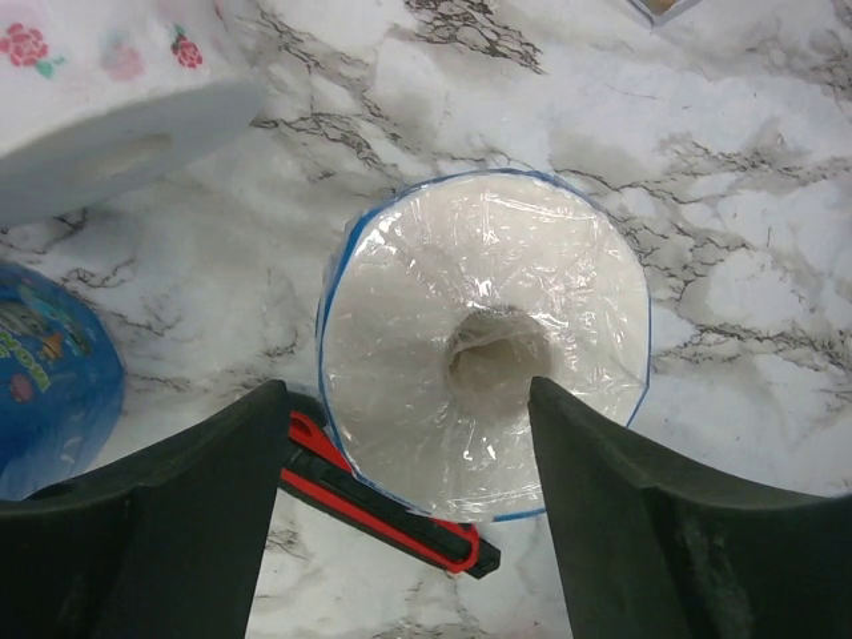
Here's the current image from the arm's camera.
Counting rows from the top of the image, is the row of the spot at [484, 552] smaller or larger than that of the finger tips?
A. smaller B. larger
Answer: B.
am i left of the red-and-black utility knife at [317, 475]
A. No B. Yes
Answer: A.
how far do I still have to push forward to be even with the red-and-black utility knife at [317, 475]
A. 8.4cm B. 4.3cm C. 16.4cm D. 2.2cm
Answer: D.
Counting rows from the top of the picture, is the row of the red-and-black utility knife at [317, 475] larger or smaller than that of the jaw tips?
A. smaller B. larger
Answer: B.
